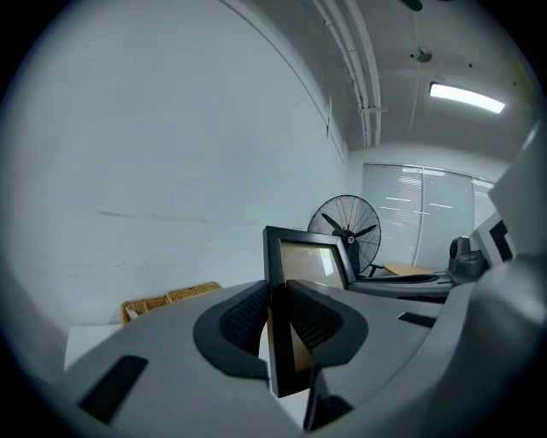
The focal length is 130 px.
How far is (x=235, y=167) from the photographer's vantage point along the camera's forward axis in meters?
0.426

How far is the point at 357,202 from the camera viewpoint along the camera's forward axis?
1003 mm

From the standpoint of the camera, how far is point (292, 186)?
0.729m

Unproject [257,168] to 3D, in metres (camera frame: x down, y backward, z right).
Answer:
(-0.205, -0.507, -0.068)

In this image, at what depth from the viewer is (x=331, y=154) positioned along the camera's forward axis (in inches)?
48.18

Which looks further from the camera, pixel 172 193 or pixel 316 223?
pixel 316 223

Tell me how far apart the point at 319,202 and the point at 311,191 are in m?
0.199

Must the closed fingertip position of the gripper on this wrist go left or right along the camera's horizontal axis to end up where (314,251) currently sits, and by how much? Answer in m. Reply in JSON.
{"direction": "right", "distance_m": 0.039}

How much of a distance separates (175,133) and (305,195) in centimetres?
78.1

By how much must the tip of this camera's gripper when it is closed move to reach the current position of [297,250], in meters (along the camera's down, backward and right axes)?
(-0.019, -0.027, 0.017)

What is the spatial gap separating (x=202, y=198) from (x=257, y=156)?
11.11 inches

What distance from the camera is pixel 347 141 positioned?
77.75 inches

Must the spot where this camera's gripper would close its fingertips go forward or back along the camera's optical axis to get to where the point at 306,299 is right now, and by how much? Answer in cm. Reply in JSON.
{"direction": "back", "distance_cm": 2.9}

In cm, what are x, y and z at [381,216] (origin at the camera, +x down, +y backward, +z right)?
(-4.6, -172.7, 172.3)

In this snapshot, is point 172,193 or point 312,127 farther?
point 312,127

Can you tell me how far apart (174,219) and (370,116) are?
7.792ft

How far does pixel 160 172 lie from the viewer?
253 mm

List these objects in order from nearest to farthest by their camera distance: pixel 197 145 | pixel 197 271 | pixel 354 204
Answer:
pixel 197 145
pixel 197 271
pixel 354 204

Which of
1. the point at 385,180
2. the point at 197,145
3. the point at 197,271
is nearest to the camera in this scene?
the point at 197,145

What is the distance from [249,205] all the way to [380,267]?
1.932 meters

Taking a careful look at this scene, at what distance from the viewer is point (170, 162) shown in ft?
0.880

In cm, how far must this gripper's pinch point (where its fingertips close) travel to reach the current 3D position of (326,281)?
5.7

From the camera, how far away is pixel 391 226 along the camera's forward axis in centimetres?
163.0

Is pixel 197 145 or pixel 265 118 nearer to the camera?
pixel 197 145

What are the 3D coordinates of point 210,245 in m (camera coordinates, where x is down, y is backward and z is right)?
(0.087, -0.397, -0.210)

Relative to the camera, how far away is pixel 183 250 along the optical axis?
32.8 centimetres

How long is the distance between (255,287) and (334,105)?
210.3 cm
